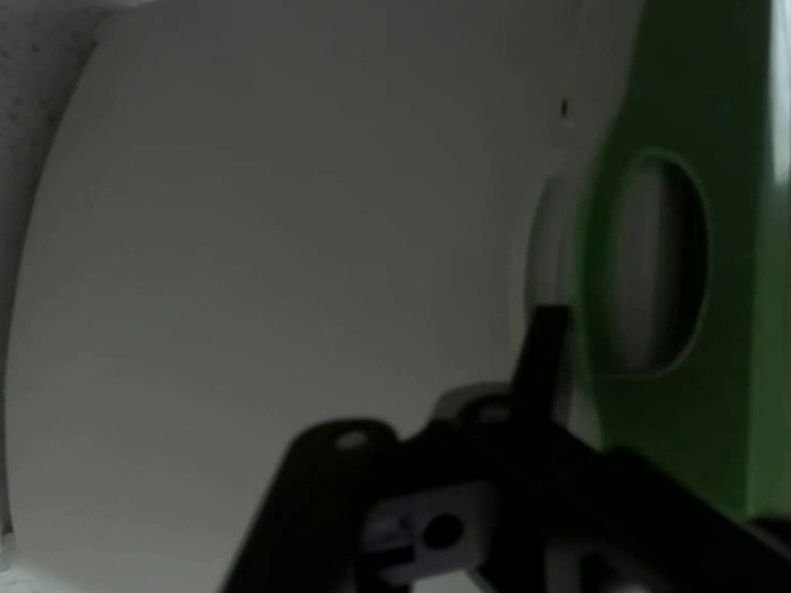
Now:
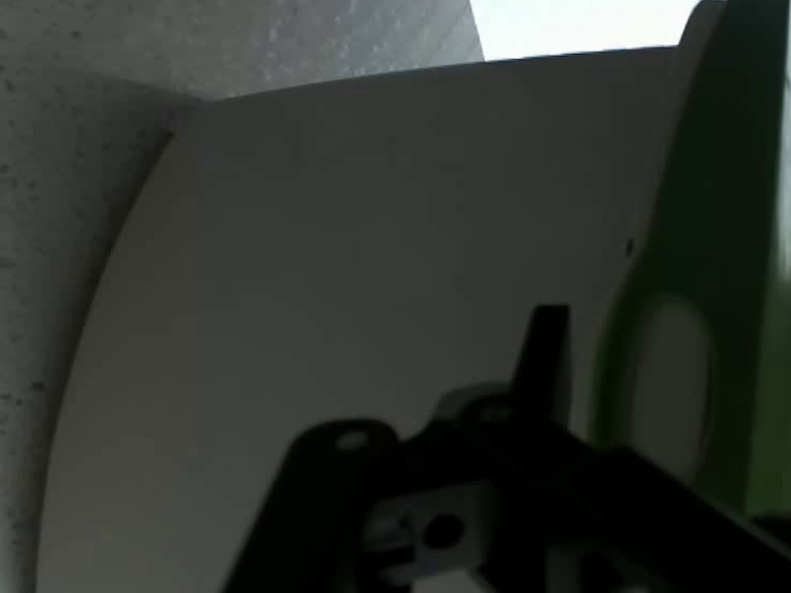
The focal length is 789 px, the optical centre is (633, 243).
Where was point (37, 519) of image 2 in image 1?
[4, 431]
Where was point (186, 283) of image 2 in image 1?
[125, 180]
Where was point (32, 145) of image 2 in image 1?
out of view
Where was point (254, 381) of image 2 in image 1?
[199, 272]
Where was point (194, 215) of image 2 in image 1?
[129, 111]
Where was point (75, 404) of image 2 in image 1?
[28, 312]
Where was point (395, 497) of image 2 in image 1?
on the gripper
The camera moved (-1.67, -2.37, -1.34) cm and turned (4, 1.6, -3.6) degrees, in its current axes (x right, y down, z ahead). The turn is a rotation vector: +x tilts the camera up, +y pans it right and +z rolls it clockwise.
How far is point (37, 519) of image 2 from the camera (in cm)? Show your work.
Same point in image 1: (4, 431)
Lens distortion: small
Without the rotation = (4, 431) rotated by (-4, -1.6, 3.6) degrees = (-58, 453)
Parallax in x = -58 - 37 = -95 px
Pixels from centre = -58 - 633 = -691 px
Depth = (focal length · move right - pixels from centre · move ahead) / parallax = (789 · (-1.67) - (-691) · (-1.34)) / (-95) = (-1317.63 - 925.94) / (-95) = -2243.57 / (-95) = 23.6 cm
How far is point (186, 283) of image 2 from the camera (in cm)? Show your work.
Same point in image 1: (125, 180)
Lens distortion: small
Without the rotation = (125, 180) rotated by (-4, -1.6, 3.6) degrees = (99, 202)
Parallax in x = 99 - 186 = -87 px
Pixels from centre = 99 - 633 = -534 px
Depth = (focal length · move right - pixels from centre · move ahead) / parallax = (789 · (-1.67) - (-534) · (-1.34)) / (-87) = (-1317.63 - 715.56) / (-87) = -2033.19 / (-87) = 23.4 cm
